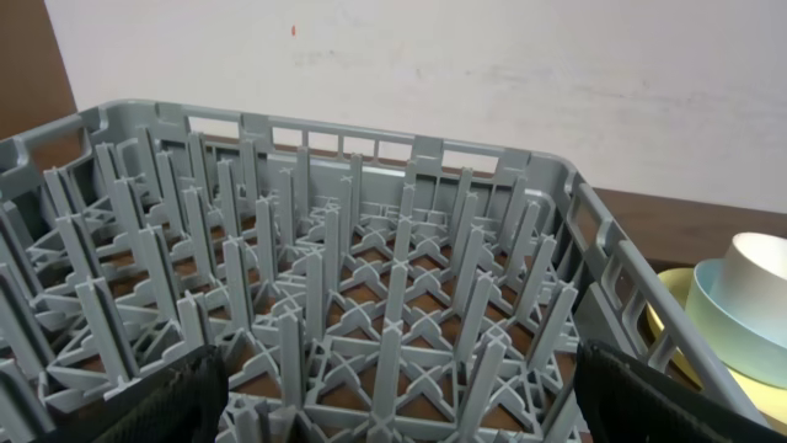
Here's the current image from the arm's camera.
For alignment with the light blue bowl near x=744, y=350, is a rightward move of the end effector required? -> Yep.
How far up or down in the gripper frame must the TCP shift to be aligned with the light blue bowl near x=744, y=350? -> Down 147 mm.
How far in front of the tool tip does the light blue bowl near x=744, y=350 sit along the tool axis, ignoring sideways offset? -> 157 mm.
